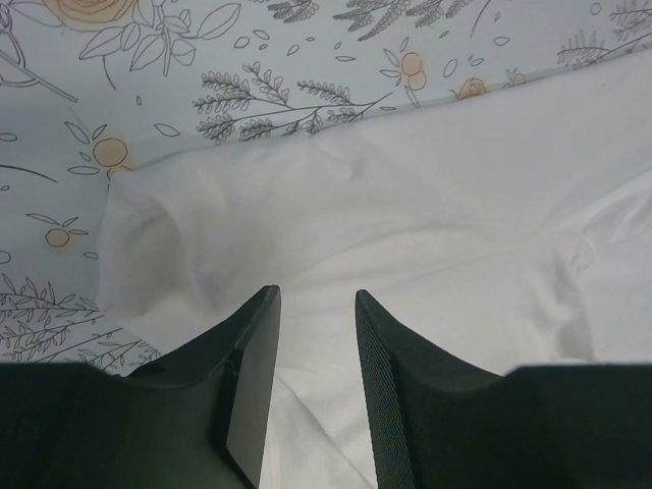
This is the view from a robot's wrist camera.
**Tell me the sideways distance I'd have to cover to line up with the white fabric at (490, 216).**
Right: 3.9 inches

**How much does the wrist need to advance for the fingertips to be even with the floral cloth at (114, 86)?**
2.5 inches

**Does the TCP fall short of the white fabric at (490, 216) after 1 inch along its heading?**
Yes

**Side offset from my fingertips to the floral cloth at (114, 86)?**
Left: 3.1 inches

